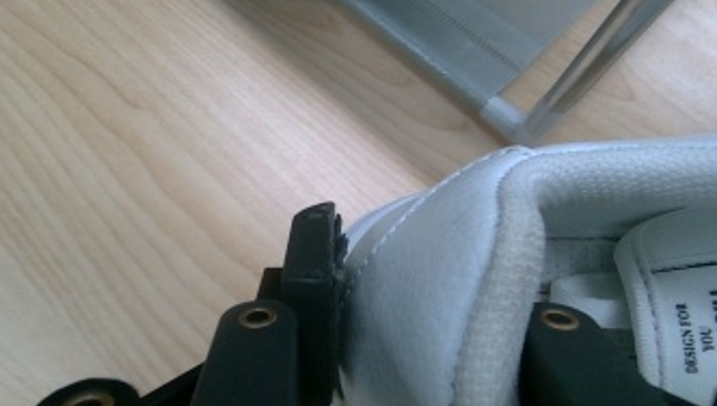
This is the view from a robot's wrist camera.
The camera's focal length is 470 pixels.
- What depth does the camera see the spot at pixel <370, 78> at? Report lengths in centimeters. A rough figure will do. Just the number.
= 22
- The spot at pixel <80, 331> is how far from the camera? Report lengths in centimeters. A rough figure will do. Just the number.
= 19
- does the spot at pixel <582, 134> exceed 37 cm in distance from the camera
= No.
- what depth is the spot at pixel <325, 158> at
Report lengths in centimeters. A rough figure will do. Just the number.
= 21
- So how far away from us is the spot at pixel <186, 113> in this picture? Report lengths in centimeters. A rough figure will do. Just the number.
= 22
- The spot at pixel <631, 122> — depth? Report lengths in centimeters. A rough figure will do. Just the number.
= 21
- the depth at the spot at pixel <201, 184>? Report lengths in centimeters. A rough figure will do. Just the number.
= 21
